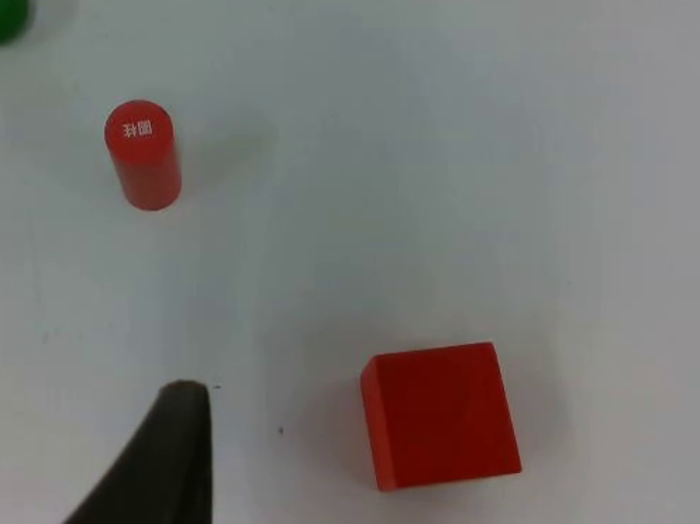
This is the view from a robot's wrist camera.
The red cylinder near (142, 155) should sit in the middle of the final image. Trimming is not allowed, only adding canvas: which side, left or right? left
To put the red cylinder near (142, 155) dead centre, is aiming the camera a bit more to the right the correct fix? no
